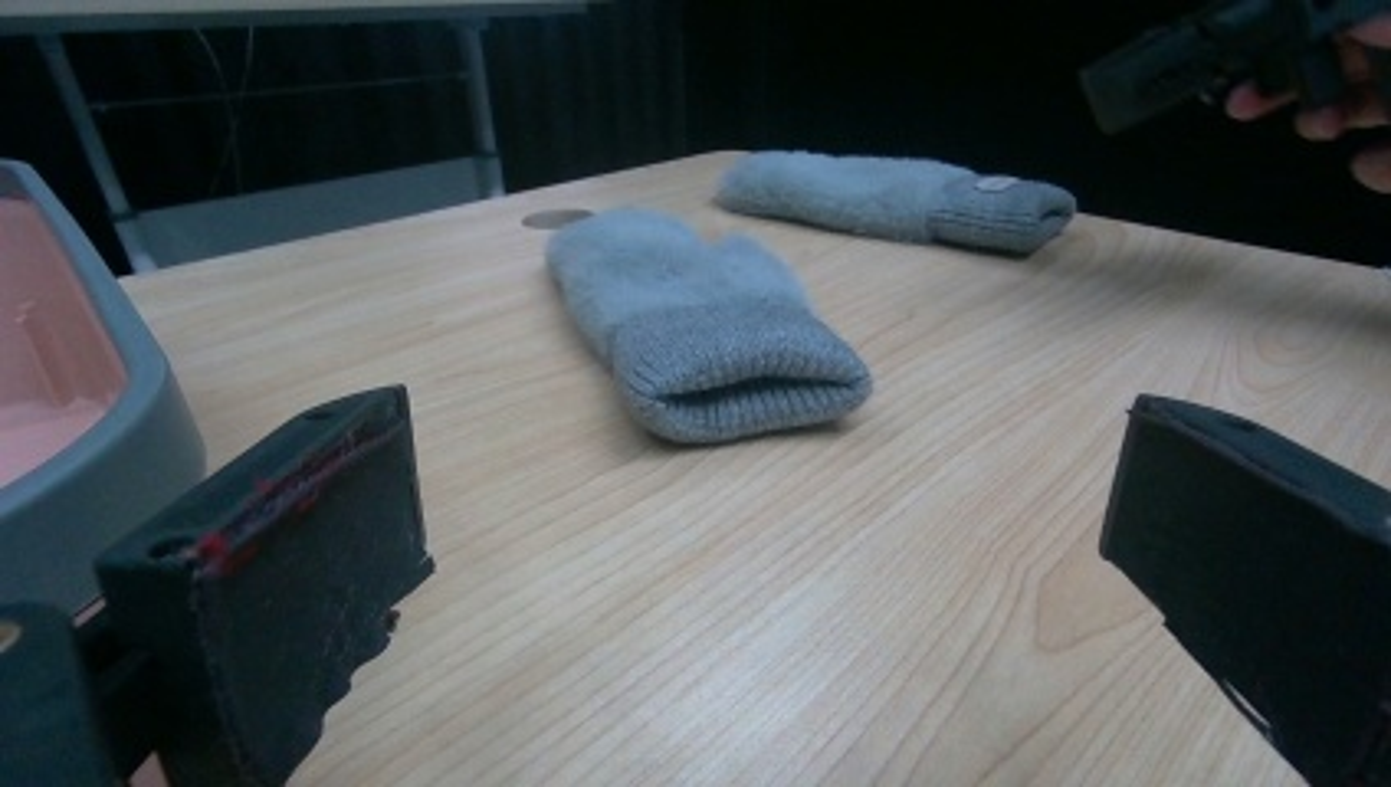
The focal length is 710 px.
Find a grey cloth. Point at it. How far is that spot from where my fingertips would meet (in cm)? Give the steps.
Where the fingertips would meet: pixel (756, 441), depth ≈ 11.4 cm
Grey cloth: pixel (913, 201), depth ≈ 41.5 cm
Forward = object depth - fingertip depth = 41.5 - 11.4 = 30.1 cm
Right of the fingertips ≈ 11.8 cm
Down from the fingertips ≈ -12.0 cm
Total distance = sqrt(forward^2 + right^2 + down^2) = sqrt(30.1^2 + 11.8^2 + (-12.0)^2) = 34.5 cm
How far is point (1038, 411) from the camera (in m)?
0.26
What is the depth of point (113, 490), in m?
0.08
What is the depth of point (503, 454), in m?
0.24
